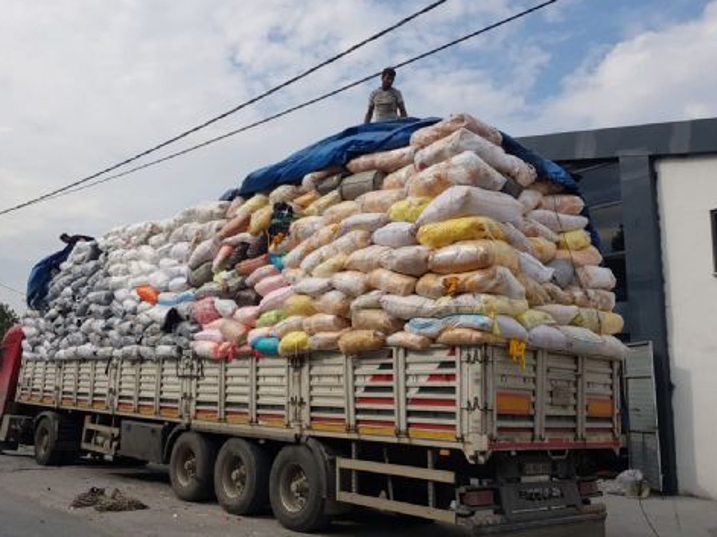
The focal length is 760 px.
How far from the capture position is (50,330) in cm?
1357

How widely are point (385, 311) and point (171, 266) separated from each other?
4.63m

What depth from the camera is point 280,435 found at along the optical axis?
26.3ft

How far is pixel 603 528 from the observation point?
708 centimetres

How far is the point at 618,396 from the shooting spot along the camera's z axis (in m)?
7.78

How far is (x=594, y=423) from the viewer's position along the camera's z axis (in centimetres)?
745

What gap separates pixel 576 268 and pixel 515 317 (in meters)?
1.61

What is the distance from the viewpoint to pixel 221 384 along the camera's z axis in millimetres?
9050

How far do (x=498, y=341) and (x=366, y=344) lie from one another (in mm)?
1337

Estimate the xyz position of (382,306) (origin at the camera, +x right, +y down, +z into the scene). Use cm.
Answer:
(22, 35, 691)

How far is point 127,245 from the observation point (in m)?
12.1

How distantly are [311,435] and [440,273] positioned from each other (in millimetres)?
2356

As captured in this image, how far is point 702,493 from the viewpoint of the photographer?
37.0ft

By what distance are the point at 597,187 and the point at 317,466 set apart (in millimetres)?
8098

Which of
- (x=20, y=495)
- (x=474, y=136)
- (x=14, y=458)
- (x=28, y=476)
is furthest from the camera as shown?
(x=14, y=458)

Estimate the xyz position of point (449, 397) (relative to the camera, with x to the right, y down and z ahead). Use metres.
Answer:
(0.75, 1.07, 6.29)

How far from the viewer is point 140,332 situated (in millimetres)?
10645

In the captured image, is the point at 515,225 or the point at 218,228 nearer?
the point at 515,225

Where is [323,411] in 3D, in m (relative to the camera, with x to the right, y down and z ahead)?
(-0.35, 1.44, 7.60)

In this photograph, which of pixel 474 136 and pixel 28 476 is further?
pixel 28 476

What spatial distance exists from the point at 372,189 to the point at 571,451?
127 inches

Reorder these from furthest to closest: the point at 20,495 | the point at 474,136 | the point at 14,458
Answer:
the point at 14,458, the point at 20,495, the point at 474,136

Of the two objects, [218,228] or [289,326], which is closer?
[289,326]
